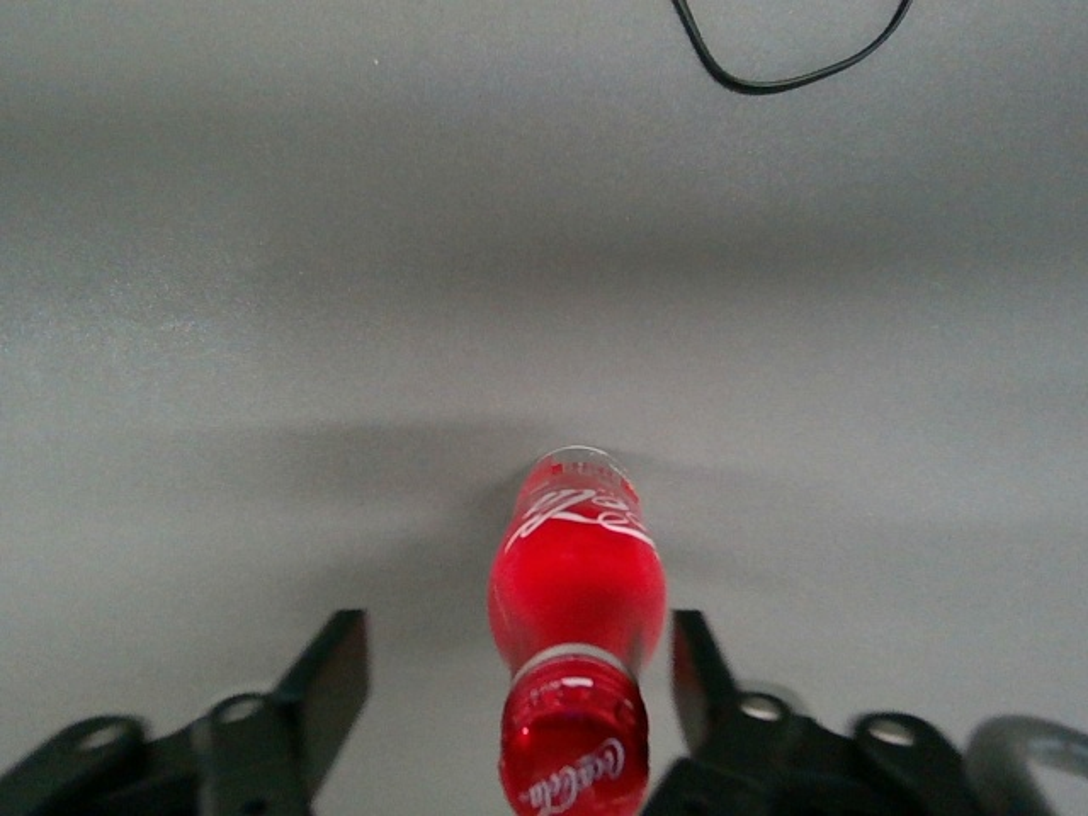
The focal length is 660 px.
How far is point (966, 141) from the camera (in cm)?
27.3
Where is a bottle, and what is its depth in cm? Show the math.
Pixel: (575, 590)
Opposite edges: (492, 631), (660, 631)
Span in the image = 660 − 492 = 168 px
Real span ≈ 4.1 cm
Depth = focal length × real span / span in the image = 660 × 4.1 / 168 = 16.1 cm
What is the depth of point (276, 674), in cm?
30.1
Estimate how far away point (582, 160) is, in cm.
27.7
